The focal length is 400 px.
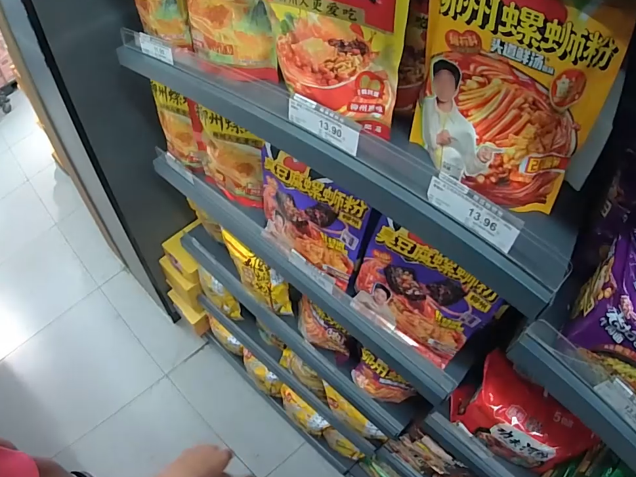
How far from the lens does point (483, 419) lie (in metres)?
0.59

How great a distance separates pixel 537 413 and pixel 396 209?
437mm

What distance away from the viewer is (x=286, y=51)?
1.439ft

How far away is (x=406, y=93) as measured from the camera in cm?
44.2

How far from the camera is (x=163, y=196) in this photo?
118.9cm

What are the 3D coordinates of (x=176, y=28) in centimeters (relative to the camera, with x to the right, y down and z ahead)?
(-21.3, -34.2, 55.6)

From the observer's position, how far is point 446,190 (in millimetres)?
375

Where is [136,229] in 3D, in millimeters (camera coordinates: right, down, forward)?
(-566, -29, 1172)

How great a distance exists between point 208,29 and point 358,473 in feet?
4.65

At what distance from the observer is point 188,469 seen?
1.596ft

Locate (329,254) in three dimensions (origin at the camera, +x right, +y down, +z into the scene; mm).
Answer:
(19, 25, 637)

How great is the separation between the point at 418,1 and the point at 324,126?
0.580 ft

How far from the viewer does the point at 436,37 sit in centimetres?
34.3

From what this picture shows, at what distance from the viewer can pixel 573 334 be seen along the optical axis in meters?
0.35

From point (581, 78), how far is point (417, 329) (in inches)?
16.65

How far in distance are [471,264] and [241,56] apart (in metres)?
0.39

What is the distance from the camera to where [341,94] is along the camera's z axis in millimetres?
426

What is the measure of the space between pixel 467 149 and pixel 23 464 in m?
1.20
